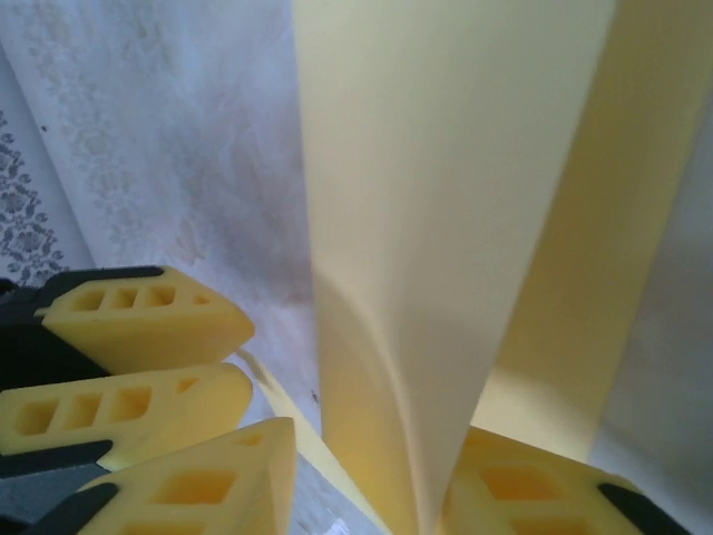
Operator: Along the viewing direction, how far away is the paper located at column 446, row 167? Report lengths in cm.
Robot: Roughly 9.3 cm
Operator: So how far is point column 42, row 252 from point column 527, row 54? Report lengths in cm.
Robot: Roughly 75.4 cm
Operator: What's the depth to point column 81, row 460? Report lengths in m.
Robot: Roughly 0.098 m
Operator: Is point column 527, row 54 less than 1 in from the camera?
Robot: No
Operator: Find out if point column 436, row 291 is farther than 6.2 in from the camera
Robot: No
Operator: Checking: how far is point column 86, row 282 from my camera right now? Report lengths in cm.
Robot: Roughly 14.5 cm
